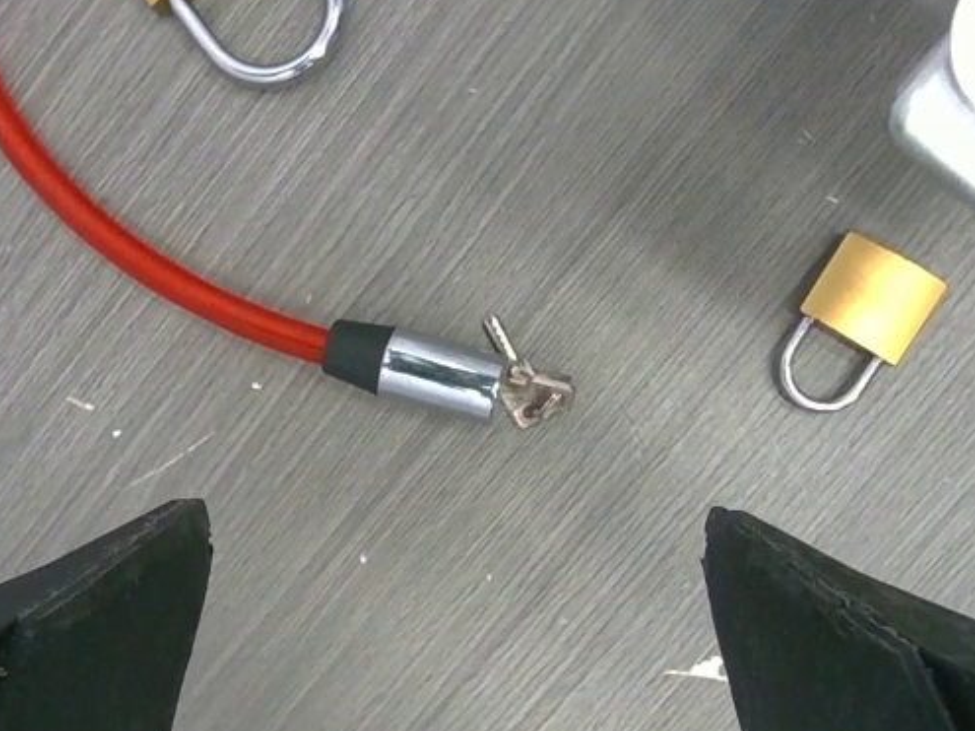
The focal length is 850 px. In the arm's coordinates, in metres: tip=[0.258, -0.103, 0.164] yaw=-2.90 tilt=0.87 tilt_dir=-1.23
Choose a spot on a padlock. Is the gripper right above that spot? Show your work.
Padlock: at (871, 300)
Spot straight below the gripper: (506, 465)
Gap right in the picture ≈ 0.118 m
Gap up in the picture ≈ 0.054 m
Picture right, in the arm's axes = (cos(yaw), sin(yaw)) = (cos(-2.90), sin(-2.90)) = (-0.971, -0.239)
Picture up, in the arm's axes = (-sin(yaw), cos(yaw)) = (0.239, -0.971)
Move = gap right × picture right + gap up × picture up = 0.118 × (-0.971, -0.239) + 0.054 × (0.239, -0.971) = (-0.102, -0.081) m
Goal = tip + move = (0.258, -0.103) + (-0.102, -0.081) = (0.156, -0.184) m
Distance to move = √((-0.102)² + (-0.081)²) = 0.130 m
Lined up (within 0.02 m)? 0.130 ≥ 0.02, so no
